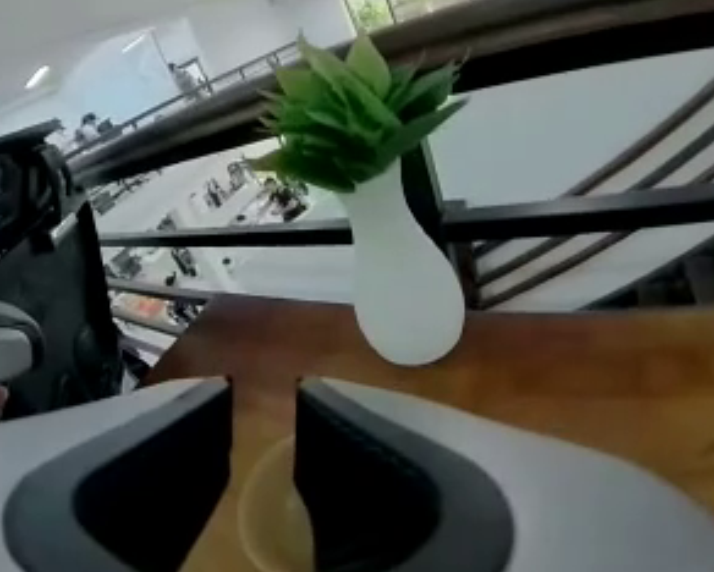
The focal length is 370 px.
> i need the depth for point (304, 169)
Report lengths in cm.
23.8
> point (15, 218) further than 20 cm from cam
(yes/no)
Yes
> How much farther into the scene does point (514, 267) lie than point (556, 216), in cm?
175.4
